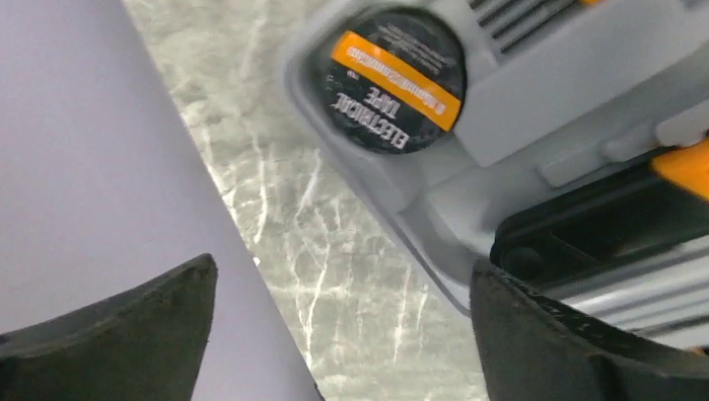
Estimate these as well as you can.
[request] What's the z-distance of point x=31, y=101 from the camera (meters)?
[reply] 0.160
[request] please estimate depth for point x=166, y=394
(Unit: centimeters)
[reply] 11.0
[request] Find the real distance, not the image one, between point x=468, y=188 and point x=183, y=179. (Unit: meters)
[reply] 0.131
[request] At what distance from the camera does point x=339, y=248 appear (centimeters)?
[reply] 19.5
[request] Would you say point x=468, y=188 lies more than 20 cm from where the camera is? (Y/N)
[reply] N
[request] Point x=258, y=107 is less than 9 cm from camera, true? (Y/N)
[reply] N
